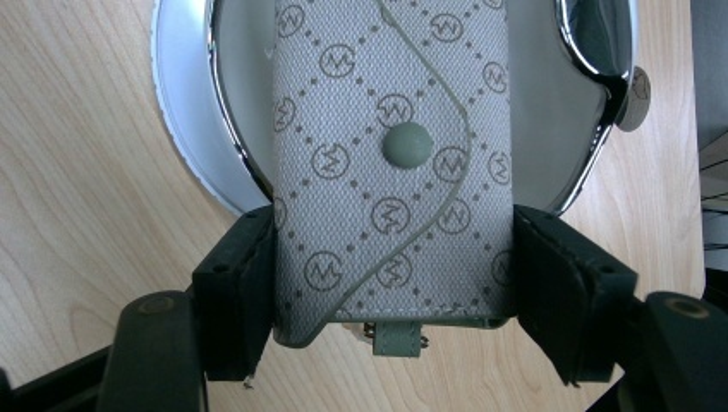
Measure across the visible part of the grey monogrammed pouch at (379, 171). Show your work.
True size ≈ 5.2 cm
Endpoints: (279, 173), (509, 169)
Apparent size = √((509 − 279)² + (173 − 169)²) = 230 px
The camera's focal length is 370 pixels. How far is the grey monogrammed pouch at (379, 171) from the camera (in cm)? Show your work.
Depth = focal length × true size ÷ apparent size = 370 × 5.2 ÷ 230 = 8.4 cm
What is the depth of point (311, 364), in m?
0.21
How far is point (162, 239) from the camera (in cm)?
16.8
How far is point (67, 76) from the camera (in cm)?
14.5
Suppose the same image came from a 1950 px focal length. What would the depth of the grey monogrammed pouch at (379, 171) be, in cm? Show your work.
Depth = focal length × true size ÷ apparent size = 1950 × 5.2 ÷ 230 = 44.1 cm
